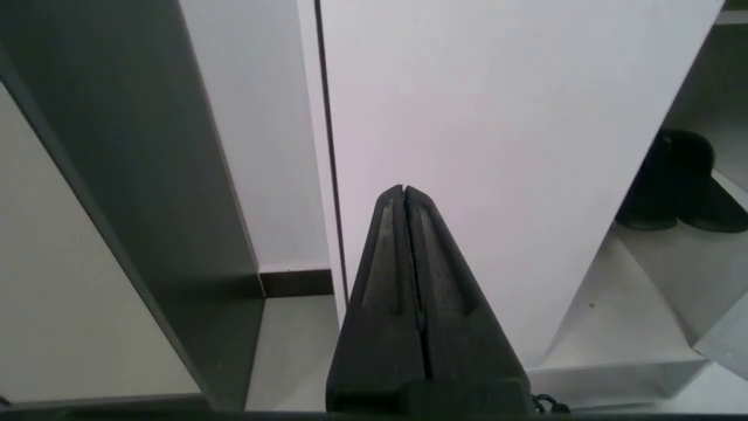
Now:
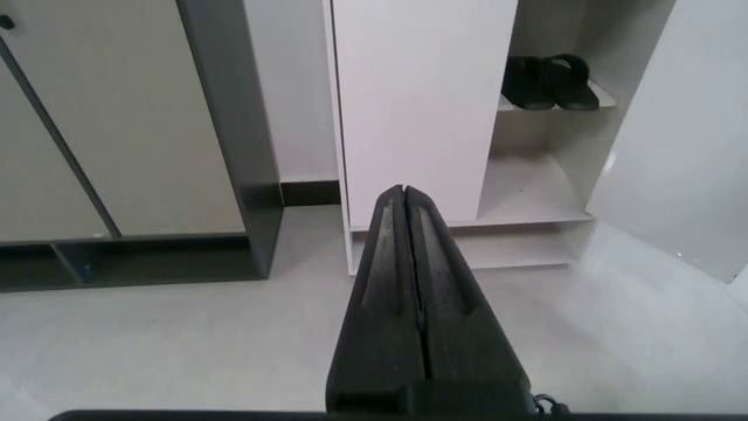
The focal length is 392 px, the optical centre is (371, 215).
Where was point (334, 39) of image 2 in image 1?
[327, 154]
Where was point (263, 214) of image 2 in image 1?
[230, 342]
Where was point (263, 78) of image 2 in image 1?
[228, 151]
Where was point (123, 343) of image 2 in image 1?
out of view
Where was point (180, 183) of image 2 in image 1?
[87, 344]
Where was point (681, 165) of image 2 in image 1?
out of view
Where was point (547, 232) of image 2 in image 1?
hidden
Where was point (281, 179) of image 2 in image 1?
[259, 269]
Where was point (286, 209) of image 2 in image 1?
[269, 302]
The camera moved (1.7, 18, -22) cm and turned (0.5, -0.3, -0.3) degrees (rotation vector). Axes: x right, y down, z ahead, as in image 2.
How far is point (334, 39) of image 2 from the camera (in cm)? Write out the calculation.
Match in image 1: (327, 154)
Lens distortion: small
Corrected for the turn = (327, 154) rotated by (-0.5, 0.3, 0.3) degrees = (329, 157)
Parallax in y = 157 - 39 = 118 px
Pixels from centre = 157 - 215 = -58 px
Depth = (focal length * move down - pixels from centre * move ahead) / parallax = (392 * 18 - (-58) * (-22)) / 118 = (7056 - 1276) / 118 = 5780 / 118 = 49.0 cm
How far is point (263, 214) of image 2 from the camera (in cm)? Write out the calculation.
Match in image 1: (230, 342)
Lens distortion: small
Corrected for the turn = (230, 342) rotated by (-0.5, 0.3, 0.3) degrees = (231, 345)
Parallax in y = 345 - 214 = 131 px
Pixels from centre = 345 - 215 = 130 px
Depth = (focal length * move down - pixels from centre * move ahead) / parallax = (392 * 18 - 130 * (-22)) / 131 = (7056 - (-2860)) / 131 = 9916 / 131 = 75.7 cm
